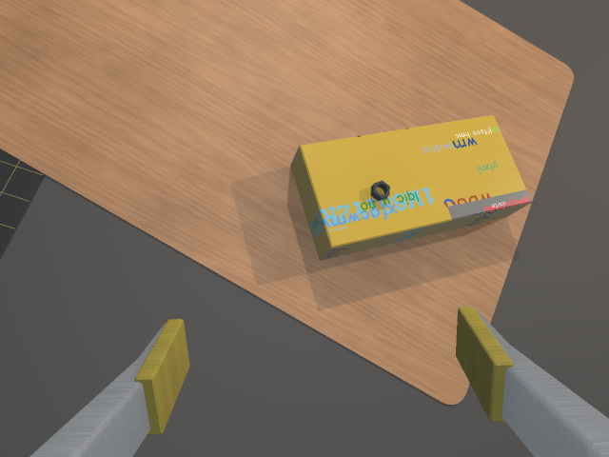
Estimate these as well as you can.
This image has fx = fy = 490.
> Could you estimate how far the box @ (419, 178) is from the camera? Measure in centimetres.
about 29.1 centimetres
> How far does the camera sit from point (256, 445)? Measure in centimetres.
about 25.0 centimetres
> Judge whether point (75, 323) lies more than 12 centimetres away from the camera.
yep
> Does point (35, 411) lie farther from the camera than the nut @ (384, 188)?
nope
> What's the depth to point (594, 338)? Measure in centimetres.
about 31.5 centimetres
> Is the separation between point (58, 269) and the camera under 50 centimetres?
yep
